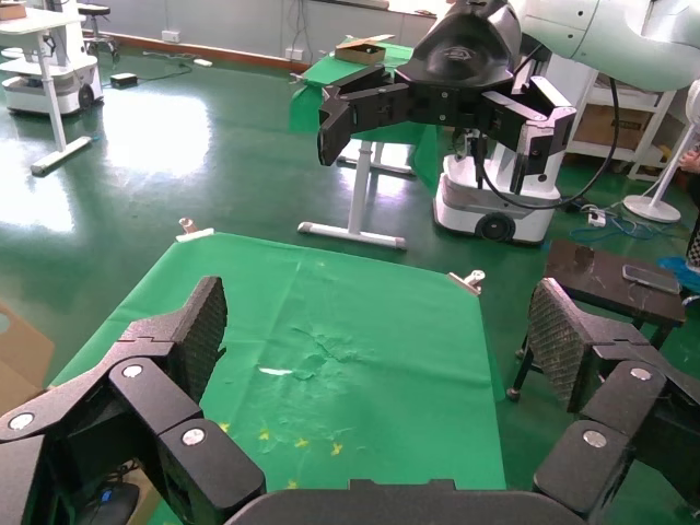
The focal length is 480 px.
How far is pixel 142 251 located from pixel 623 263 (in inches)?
71.28

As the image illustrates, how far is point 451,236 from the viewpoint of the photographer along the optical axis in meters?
2.359

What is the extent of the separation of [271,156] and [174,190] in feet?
2.261

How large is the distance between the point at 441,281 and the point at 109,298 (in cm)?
139.1

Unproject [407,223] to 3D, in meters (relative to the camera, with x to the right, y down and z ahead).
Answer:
(0.291, -0.197, 2.430)

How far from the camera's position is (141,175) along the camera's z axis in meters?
2.582

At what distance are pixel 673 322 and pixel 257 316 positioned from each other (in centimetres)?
106.7

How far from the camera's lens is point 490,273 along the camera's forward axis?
6.969ft

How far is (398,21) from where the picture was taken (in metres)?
4.138

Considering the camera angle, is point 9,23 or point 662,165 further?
point 662,165

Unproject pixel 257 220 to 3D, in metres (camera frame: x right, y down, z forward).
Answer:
(-0.448, -0.204, 2.311)

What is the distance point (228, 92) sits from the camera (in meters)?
3.942

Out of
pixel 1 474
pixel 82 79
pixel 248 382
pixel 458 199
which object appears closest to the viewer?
pixel 1 474

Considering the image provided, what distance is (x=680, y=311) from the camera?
1.230 metres

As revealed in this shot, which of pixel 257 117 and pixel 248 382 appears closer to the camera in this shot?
pixel 248 382

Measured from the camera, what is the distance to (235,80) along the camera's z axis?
424.4 cm

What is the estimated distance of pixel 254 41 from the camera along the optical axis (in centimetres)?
441.6

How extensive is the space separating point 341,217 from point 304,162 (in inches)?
26.95

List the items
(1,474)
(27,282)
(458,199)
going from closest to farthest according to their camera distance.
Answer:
1. (1,474)
2. (27,282)
3. (458,199)

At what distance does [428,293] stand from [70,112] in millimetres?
3261

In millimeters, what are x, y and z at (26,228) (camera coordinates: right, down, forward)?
(-1429, -152, 2085)

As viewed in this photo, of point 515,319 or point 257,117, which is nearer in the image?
point 515,319

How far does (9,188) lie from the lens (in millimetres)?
2349
